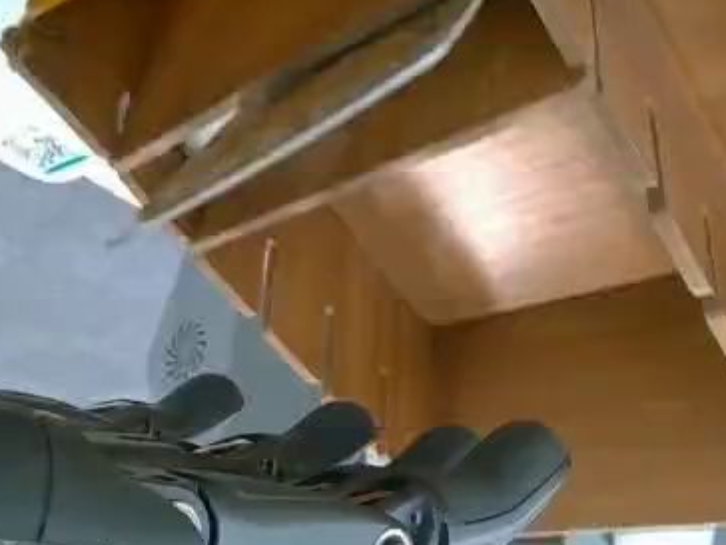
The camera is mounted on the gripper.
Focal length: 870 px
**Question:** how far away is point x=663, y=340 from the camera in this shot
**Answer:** About 21 cm

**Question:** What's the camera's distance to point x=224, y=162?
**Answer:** About 13 cm

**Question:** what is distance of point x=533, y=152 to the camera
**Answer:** About 20 cm

